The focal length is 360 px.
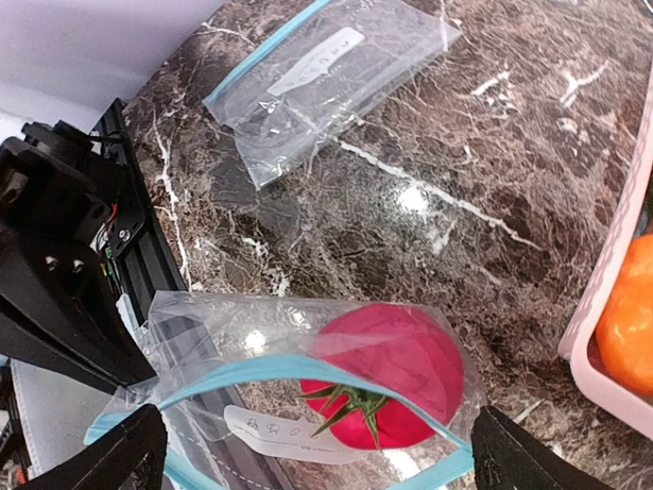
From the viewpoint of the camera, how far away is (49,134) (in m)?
0.289

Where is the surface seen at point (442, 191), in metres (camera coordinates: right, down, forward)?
(0.082, -0.038, 0.248)

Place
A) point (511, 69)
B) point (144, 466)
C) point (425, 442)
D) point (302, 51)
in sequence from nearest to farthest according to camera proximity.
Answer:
point (144, 466), point (425, 442), point (511, 69), point (302, 51)

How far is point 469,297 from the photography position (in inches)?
8.72

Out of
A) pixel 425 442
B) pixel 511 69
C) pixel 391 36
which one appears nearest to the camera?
pixel 425 442

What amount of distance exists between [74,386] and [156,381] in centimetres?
38.6

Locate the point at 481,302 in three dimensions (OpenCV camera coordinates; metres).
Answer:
(0.100, 0.037, 0.217)

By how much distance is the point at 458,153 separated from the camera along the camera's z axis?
249 millimetres

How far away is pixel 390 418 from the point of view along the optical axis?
15.1 centimetres

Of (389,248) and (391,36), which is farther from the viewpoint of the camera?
(391,36)

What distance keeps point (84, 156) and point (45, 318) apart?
0.322 metres

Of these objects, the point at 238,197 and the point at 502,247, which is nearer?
the point at 502,247

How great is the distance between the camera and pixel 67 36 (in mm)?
388

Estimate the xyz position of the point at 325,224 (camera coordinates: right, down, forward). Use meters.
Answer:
(-0.001, -0.016, 0.280)

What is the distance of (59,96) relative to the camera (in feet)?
1.499

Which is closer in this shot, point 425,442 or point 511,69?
point 425,442

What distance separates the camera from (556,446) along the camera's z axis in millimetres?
171

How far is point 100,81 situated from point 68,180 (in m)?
0.498

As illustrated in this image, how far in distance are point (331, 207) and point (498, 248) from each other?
0.128m

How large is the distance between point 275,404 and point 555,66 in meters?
0.348

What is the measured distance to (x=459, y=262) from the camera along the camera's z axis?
23.1 cm

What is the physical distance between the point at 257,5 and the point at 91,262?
426 mm

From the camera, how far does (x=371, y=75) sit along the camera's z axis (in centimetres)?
29.5
